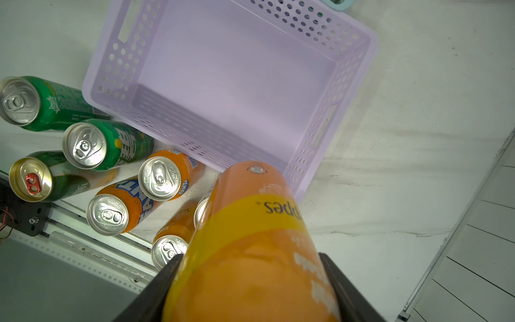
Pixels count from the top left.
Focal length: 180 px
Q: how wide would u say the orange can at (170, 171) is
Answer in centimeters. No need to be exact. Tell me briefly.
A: The orange can at (170, 171) is approximately 6 cm in width.
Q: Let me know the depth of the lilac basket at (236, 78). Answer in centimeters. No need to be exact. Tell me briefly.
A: The lilac basket at (236, 78) has a depth from the camera of 33 cm.
